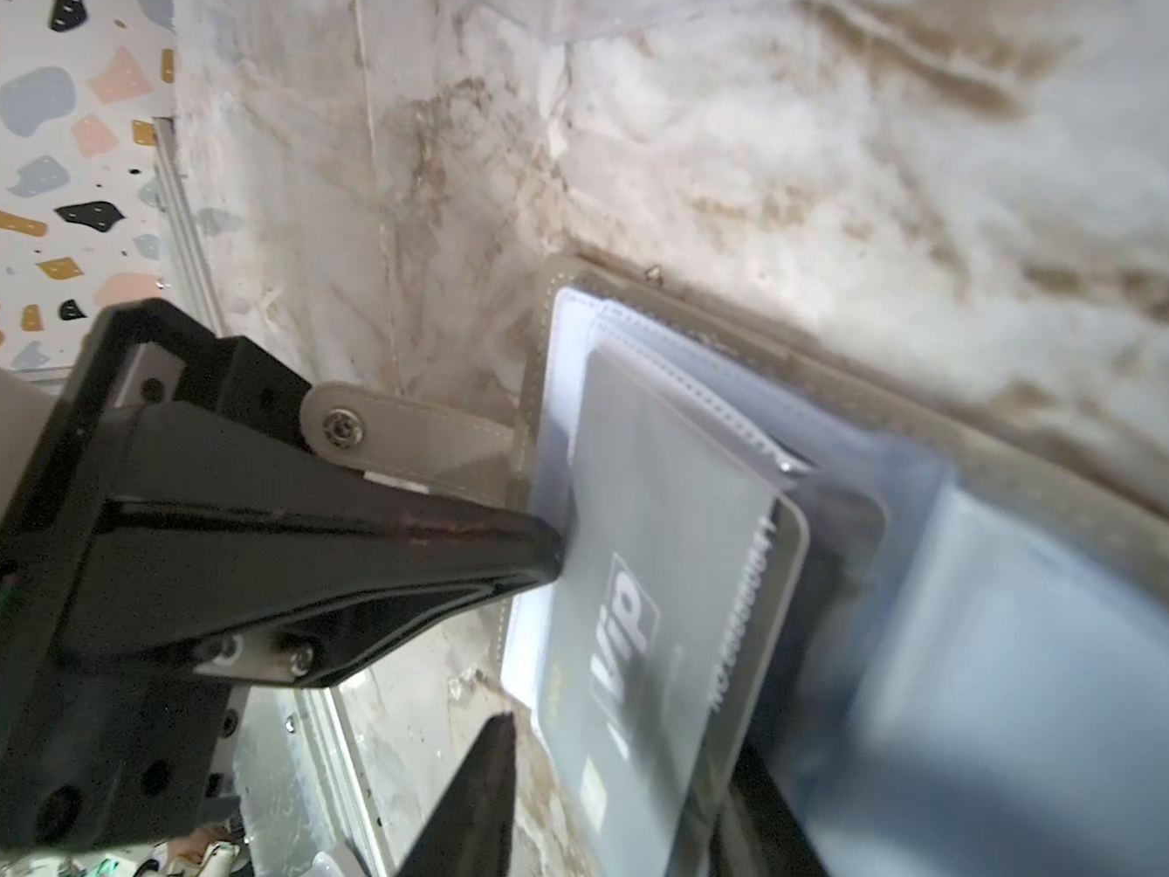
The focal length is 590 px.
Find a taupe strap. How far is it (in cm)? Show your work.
Pixel: (369, 428)
Edges: (300, 416), (508, 467)
Apparent span = sqrt((508 - 300)**2 + (467 - 416)**2) = 214 px
True span ~ 5.1 cm
Depth = focal length * true span / apparent span = 590 * 5.1 / 214 = 14.1 cm
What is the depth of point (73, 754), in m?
0.090
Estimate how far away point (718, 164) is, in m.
0.090
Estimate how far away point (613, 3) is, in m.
0.101
